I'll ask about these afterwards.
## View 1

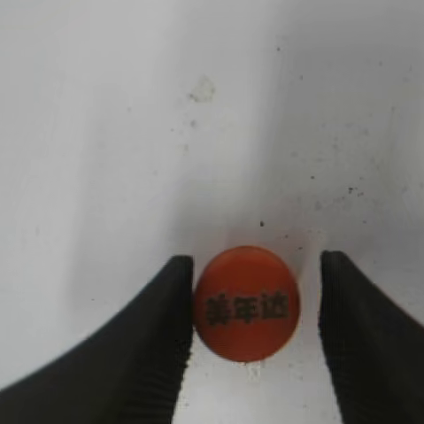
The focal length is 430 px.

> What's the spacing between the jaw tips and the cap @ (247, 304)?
13 mm
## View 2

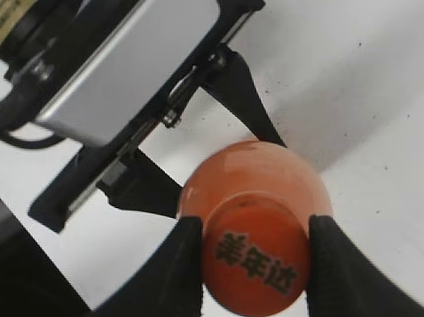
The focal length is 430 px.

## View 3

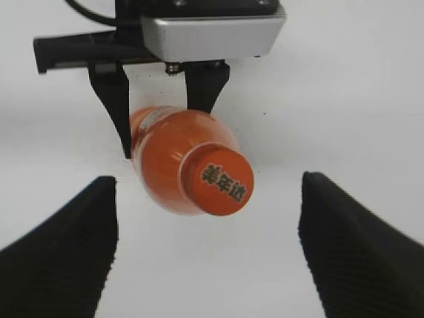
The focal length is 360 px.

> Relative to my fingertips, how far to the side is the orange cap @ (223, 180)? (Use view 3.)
Right: 6 mm
